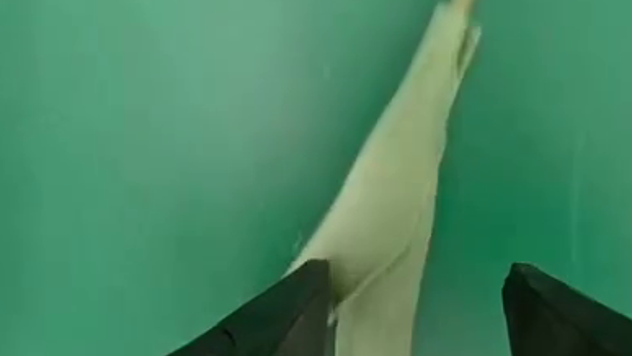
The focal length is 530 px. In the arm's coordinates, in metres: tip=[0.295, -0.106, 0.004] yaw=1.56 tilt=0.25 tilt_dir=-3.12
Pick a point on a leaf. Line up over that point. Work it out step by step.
Leaf: pixel (384, 249)
Where the gripper would land: (408, 272)
Offset right in the picture: about -0.005 m
Offset up in the picture: about 0.005 m
Picture right, in the arm's axes = (cos(yaw), sin(yaw)) = (cos(1.56), sin(1.56)) = (0.011, 1.000)
Picture up, in the arm's axes = (-sin(yaw), cos(yaw)) = (-1.000, 0.011)
Move = offset right * picture right + offset up * picture up = -0.005 * (0.011, 1.000) + 0.005 * (-1.000, 0.011) = (-0.005, -0.005) m
Target = tip + move = (0.295, -0.106) + (-0.005, -0.005) = (0.290, -0.111) m
Distance to move = sqrt((-0.005)^2 + (-0.005)^2) = 0.007 m
Already lined up (within 0.02 m)? 0.007 < 0.02, so yes
